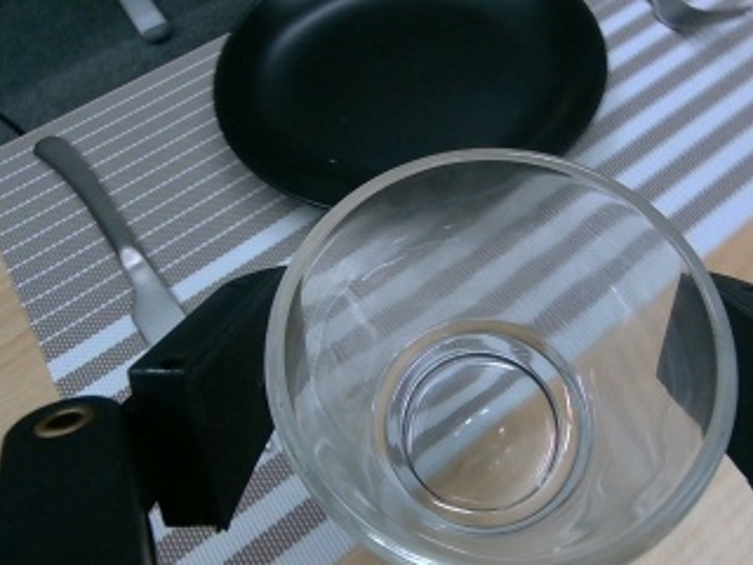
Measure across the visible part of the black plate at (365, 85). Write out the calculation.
True span ~ 20.1 cm
Edges: (215, 102), (598, 102)
Span in the image = 598 - 215 = 383 px
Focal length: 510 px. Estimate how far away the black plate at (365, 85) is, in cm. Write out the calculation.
Distance from the camera = focal length * true span / span in the image = 510 * 20.1 / 383 = 26.8 cm
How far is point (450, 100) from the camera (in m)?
0.286
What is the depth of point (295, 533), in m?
0.200
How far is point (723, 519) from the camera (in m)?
0.195
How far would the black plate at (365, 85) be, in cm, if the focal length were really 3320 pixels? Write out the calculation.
Distance from the camera = focal length * true span / span in the image = 3320 * 20.1 / 383 = 174.2 cm
